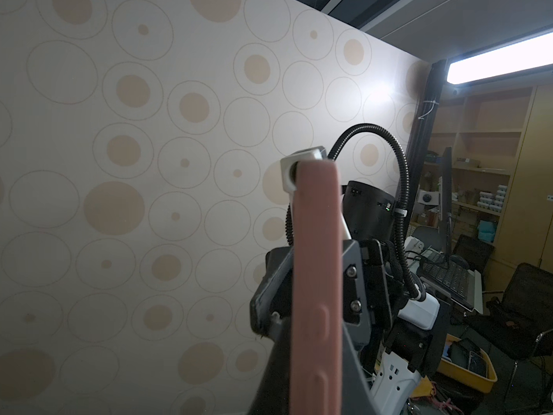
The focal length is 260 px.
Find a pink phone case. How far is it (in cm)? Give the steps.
Position in the image: (317, 206)
Edge pixels: (292, 287), (342, 288)
Span in pixels = √((342 − 292)² + (288 − 287)²) = 50 px
True span ≈ 1.2 cm
Distance = focal length × true span / span in pixels = 260 × 1.2 / 50 = 6.2 cm
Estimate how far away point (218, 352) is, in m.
0.651
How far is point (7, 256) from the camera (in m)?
0.486
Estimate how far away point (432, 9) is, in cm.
225.1
